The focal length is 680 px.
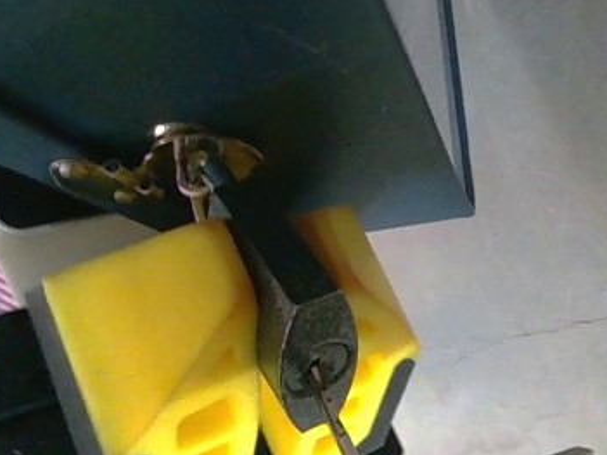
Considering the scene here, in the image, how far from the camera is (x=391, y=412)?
14.5 centimetres

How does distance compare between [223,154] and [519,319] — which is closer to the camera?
[223,154]

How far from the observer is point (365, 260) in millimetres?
115

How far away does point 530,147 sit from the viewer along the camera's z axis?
0.198m

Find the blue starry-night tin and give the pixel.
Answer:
(134, 16)

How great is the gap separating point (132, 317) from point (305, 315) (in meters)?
0.027

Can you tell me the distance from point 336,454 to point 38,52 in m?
0.096

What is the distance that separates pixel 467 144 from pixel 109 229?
12.3cm

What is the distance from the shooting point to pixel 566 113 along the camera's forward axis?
0.584ft

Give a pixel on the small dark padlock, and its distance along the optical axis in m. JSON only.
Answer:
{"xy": [303, 324], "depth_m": 0.096}

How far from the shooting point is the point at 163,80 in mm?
102

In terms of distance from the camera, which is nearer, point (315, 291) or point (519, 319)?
point (315, 291)

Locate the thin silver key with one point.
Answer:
(350, 445)

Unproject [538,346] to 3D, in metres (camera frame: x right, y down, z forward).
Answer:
(0.076, 0.038, 0.211)

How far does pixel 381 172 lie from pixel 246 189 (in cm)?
5.0

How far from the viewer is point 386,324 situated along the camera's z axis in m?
0.119

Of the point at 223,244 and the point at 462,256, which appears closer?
the point at 223,244

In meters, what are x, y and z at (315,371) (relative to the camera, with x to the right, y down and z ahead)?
(0.002, 0.022, 0.104)

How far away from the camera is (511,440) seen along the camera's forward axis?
0.240 meters

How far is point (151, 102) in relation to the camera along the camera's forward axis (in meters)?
0.108
